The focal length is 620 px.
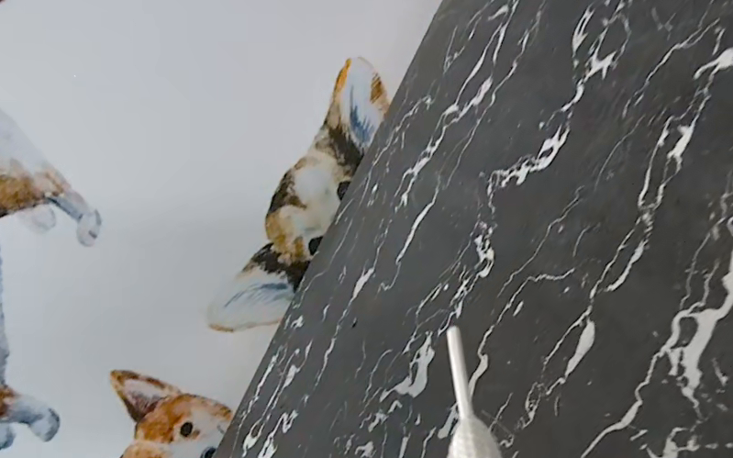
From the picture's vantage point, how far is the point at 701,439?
209mm

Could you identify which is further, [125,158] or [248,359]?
[248,359]

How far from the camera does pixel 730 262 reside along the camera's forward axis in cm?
23.0

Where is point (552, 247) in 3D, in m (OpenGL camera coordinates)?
(0.102, -0.010, -0.326)

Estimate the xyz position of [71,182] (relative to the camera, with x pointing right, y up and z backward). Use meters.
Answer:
(-0.245, 0.030, -0.604)

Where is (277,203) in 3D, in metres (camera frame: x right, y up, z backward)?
(-0.083, 0.019, -0.663)

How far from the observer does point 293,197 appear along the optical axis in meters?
0.67

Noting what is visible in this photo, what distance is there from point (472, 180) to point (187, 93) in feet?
1.00

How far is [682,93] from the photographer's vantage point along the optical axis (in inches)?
11.51

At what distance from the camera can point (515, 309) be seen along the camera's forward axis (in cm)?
33.3

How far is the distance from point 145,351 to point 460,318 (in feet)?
1.31

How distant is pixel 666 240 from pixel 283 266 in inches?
18.63

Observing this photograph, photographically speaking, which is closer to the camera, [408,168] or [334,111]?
[408,168]

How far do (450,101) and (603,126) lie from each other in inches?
6.96

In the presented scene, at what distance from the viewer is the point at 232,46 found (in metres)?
0.62

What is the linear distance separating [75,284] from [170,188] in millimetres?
117

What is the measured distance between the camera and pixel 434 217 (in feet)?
1.46

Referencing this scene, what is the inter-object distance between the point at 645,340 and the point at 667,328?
0.01 m

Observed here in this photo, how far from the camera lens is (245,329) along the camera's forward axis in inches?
26.95

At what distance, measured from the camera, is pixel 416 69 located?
56.9cm

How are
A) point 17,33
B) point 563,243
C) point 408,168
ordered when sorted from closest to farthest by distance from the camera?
point 563,243 → point 408,168 → point 17,33

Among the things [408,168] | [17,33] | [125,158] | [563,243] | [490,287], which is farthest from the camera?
[125,158]
